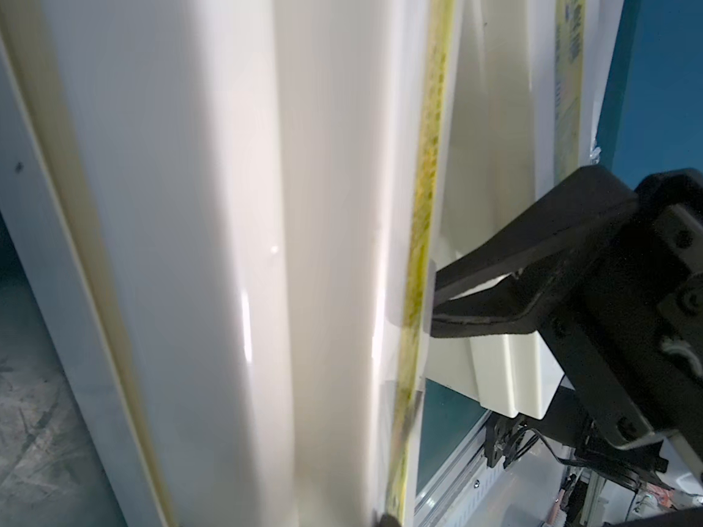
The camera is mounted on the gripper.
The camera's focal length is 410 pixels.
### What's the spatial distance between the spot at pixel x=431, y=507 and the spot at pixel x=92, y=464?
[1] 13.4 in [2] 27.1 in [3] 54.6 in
1

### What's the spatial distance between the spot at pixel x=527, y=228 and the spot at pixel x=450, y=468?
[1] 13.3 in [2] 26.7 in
1

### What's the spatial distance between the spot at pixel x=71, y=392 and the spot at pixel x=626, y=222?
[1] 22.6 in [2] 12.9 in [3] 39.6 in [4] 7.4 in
4

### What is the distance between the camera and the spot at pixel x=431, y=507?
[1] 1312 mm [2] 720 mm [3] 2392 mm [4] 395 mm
4

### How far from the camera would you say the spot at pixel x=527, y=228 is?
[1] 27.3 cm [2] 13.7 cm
2

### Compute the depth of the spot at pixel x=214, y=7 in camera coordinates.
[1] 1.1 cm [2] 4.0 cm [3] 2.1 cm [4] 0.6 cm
2

